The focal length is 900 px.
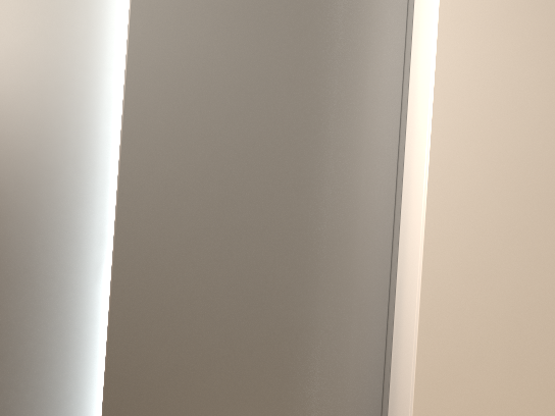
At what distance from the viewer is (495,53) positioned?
238 cm

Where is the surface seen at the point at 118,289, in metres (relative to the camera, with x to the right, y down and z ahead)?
(-0.41, 0.21, 2.31)

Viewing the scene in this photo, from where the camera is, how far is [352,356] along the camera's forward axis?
2505 mm

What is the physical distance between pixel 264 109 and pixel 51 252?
2.27 feet

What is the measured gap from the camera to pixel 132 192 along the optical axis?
233 centimetres

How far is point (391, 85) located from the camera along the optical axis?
8.41 ft

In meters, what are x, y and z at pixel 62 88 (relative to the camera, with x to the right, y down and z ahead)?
(-0.58, -0.32, 2.44)

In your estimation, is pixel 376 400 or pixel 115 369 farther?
pixel 376 400

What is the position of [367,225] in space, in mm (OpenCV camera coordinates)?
(250, 50, 2530)

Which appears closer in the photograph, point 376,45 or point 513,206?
point 513,206

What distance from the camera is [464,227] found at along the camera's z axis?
235 centimetres

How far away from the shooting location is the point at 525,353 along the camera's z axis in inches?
93.1

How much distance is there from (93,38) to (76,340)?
2.70 feet

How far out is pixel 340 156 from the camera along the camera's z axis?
2.51 meters

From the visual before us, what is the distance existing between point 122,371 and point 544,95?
131 centimetres

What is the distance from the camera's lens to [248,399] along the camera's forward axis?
2410 millimetres

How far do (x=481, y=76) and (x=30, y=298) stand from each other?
4.35ft

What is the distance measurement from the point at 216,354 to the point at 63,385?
43 centimetres

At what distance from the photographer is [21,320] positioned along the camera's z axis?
7.87ft

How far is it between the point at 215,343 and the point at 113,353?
0.27m

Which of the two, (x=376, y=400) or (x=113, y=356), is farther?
(x=376, y=400)
